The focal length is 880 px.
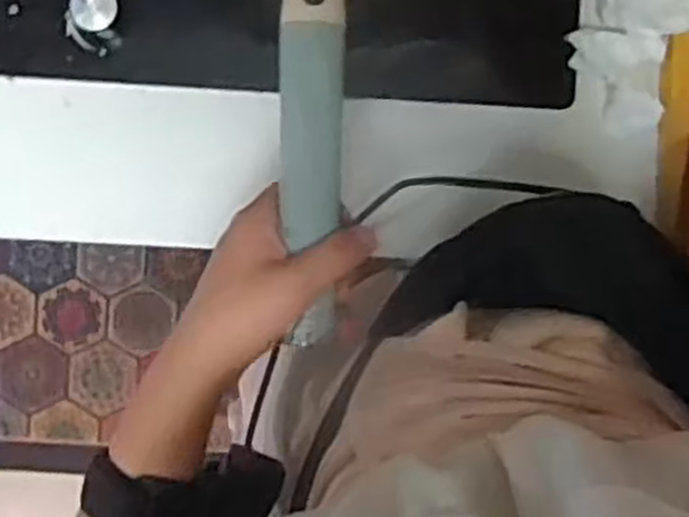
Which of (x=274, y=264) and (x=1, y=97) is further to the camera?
(x=1, y=97)

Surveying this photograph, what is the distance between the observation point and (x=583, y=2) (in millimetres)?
617

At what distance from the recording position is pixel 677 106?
0.611m

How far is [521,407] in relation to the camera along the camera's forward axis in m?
0.428

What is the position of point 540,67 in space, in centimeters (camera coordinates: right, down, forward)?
(15.1, -14.8, 66.9)

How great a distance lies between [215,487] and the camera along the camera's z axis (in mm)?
448

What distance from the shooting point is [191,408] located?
416mm

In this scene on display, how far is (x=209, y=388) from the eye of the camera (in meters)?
0.421

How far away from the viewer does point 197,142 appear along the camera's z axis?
1.955ft

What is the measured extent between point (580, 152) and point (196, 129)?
0.275 m

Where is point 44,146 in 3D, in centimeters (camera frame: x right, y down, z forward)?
(-20.8, -7.8, 60.1)

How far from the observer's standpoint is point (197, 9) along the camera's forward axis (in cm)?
61.7

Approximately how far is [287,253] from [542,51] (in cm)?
32.5

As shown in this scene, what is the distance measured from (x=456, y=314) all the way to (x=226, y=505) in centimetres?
15.2

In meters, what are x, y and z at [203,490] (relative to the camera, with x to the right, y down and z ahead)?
(-0.070, 0.115, 0.445)

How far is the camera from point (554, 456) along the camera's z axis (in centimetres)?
31.2

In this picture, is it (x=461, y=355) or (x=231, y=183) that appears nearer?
(x=461, y=355)

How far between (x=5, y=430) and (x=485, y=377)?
112.2 cm

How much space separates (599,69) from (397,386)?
305mm

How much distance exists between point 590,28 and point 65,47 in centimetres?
36.5

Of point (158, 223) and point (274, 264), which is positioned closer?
point (274, 264)
